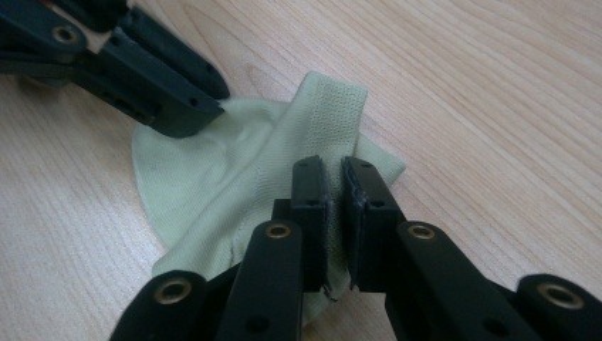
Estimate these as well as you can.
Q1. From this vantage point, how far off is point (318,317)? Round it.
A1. ~9 centimeters

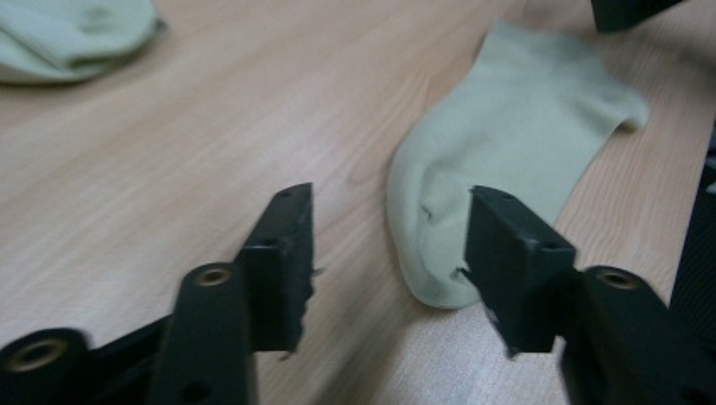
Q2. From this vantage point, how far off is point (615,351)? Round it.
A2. ~5 centimeters

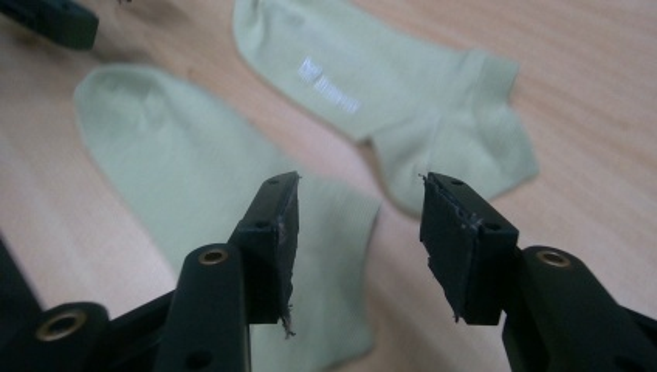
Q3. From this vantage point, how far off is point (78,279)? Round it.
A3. ~15 centimeters

